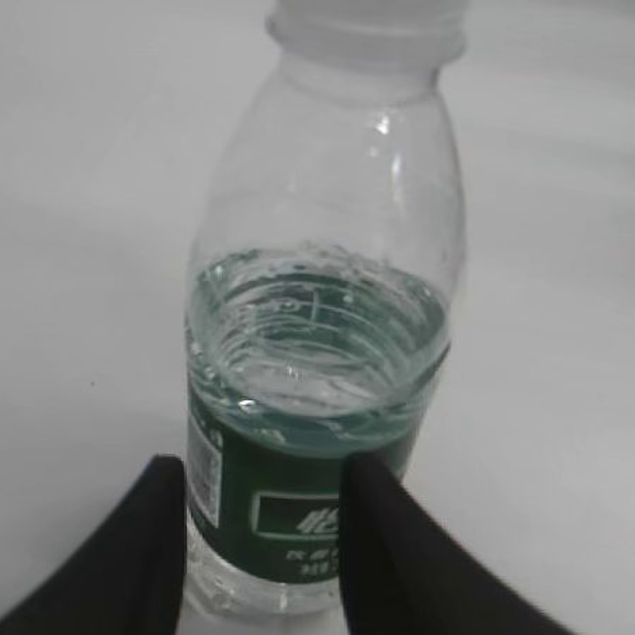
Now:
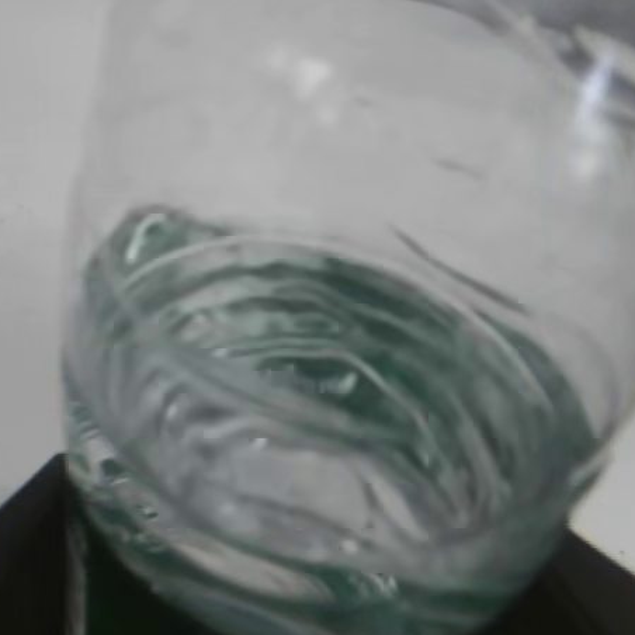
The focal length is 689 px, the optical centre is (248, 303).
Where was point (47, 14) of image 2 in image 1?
[165, 25]
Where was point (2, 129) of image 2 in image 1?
[151, 131]
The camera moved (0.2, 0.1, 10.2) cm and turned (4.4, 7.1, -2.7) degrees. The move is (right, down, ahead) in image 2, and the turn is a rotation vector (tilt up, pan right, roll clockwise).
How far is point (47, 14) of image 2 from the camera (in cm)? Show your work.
Match in image 1: (165, 25)
Lens distortion: small
Without the rotation = (165, 25) rotated by (-4.4, -7.1, 2.7) degrees = (92, 74)
Parallax in y = 74 − 14 = 60 px
Pixels from centre = 74 − 303 = -229 px
Depth = (focal length × move down − pixels from centre × move ahead) / parallax = (689 × 0.1 − (-229) × 10.2) / 60 = (68.9 − (-2335.8)) / 60 = 2404.7 / 60 = 40.1 cm
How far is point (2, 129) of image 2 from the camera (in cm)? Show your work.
Match in image 1: (151, 131)
Lens distortion: small
Without the rotation = (151, 131) rotated by (-4.4, -7.1, 2.7) degrees = (71, 176)
Parallax in x = 71 − 2 = 69 px
Pixels from centre = 71 − 248 = -177 px
Depth = (focal length × move right − pixels from centre × move ahead) / parallax = (689 × 0.2 − (-177) × 10.2) / 69 = (137.8 − (-1805.4)) / 69 = 1943.2 / 69 = 28.2 cm
